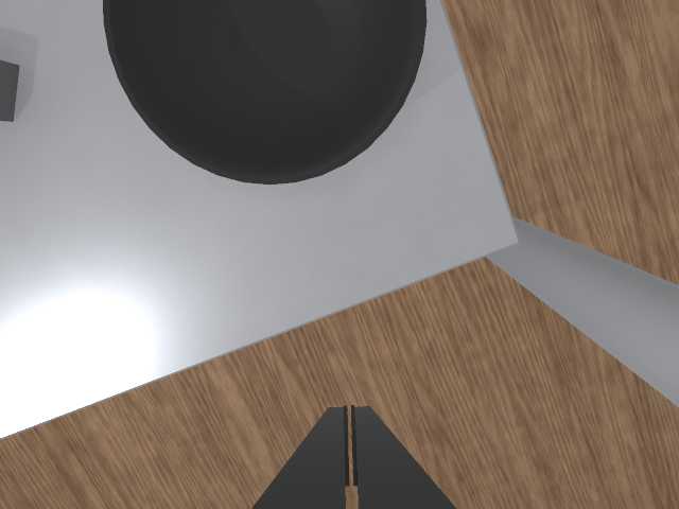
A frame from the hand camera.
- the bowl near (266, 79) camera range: 28.1 centimeters
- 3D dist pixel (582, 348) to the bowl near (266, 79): 122.0 centimeters
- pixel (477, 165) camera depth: 29.6 centimeters
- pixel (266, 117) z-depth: 28.4 centimeters
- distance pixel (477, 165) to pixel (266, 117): 13.0 centimeters
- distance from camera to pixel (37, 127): 29.2 centimeters
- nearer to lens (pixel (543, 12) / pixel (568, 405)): pixel (543, 12)
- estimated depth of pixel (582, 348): 124.4 centimeters
